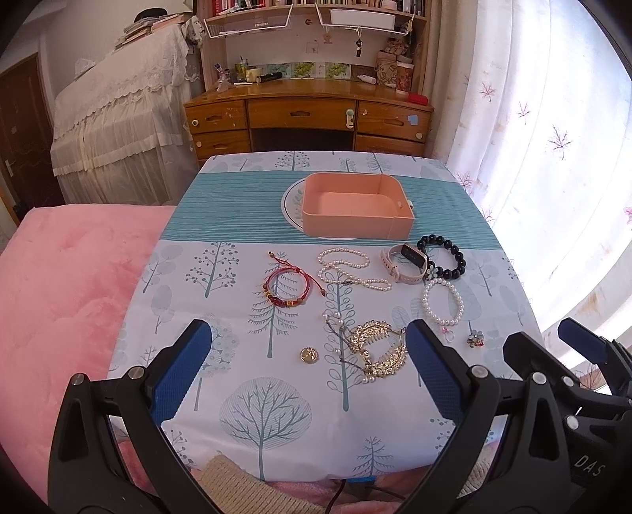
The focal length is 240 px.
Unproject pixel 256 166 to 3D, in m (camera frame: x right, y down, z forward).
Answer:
(-0.129, -0.199, 0.557)

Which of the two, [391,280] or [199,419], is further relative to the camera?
[391,280]

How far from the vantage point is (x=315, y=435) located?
0.199 metres

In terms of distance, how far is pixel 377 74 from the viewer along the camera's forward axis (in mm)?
1115

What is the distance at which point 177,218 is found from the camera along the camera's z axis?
1.422 feet

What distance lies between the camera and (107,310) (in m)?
0.421

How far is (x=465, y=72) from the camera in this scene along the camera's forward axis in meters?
0.549

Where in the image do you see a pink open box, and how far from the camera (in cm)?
[355,206], 44.5 cm

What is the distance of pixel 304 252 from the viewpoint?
0.372 metres

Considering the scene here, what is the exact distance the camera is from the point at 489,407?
0.150ft

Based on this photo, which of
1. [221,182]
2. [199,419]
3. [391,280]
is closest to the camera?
[199,419]

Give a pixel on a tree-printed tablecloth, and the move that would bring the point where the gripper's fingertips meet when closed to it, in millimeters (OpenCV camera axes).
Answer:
[276, 403], offset (-37, 134, 94)

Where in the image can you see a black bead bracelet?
(444, 253)

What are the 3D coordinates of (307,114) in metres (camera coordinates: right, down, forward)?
(-0.014, -0.591, 0.961)

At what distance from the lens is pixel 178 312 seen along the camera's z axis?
297 mm

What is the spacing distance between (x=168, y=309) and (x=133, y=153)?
1.237 metres

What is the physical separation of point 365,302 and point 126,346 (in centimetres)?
34.8

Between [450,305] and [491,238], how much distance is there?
0.702ft

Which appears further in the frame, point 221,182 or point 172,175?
point 172,175

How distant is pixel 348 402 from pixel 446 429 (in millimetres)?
127
